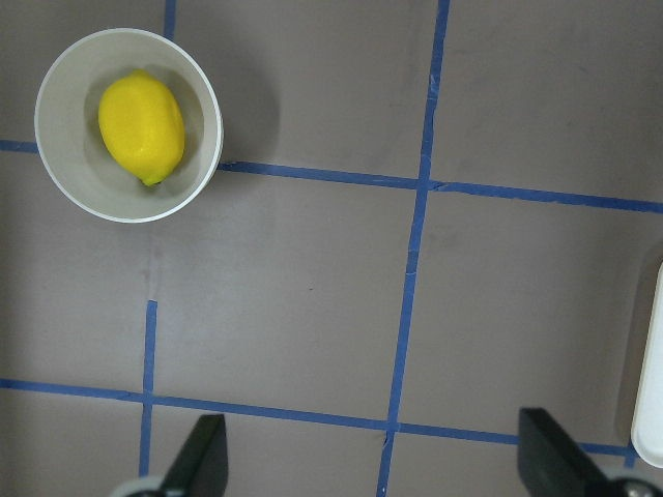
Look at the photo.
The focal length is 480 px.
the point at (557, 97) camera depth: 43.1 cm
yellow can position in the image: Not found
z offset the point at (26, 216) from the lemon at (142, 127): 7.4 cm
the point at (21, 192) camera range: 46.5 cm
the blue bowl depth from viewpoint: Can't see any blue bowl
